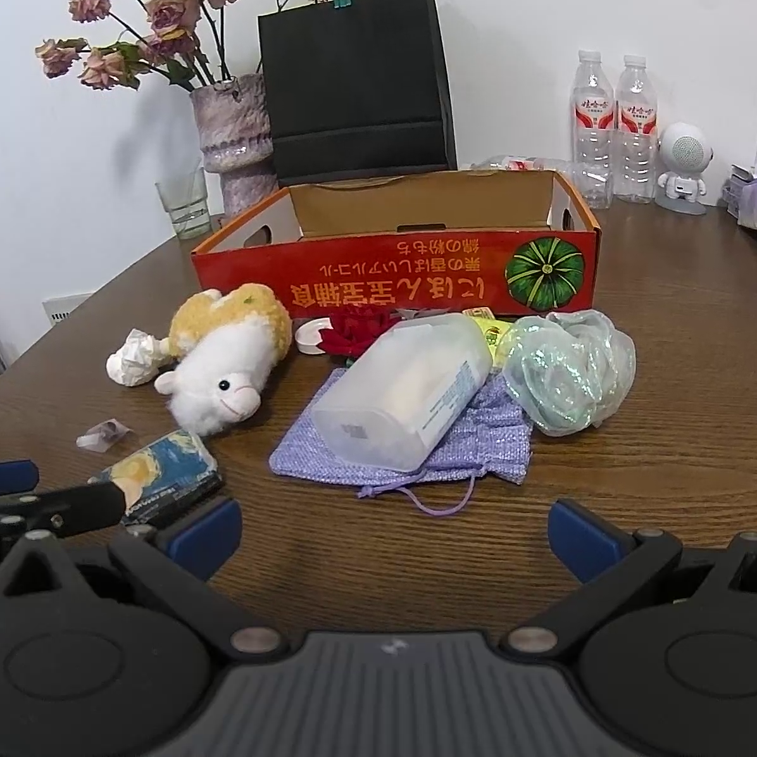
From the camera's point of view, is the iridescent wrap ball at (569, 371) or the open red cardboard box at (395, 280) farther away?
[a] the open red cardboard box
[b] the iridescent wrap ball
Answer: a
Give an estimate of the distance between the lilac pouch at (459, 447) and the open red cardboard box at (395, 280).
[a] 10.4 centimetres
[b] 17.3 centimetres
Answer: b
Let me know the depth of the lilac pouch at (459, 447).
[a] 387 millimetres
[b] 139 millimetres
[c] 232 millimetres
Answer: c
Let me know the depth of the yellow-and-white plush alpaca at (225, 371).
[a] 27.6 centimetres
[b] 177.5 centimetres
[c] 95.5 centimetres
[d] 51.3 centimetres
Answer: a
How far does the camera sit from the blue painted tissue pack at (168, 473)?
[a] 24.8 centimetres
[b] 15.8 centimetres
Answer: a
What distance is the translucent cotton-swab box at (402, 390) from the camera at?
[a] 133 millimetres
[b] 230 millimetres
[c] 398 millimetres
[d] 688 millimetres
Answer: b
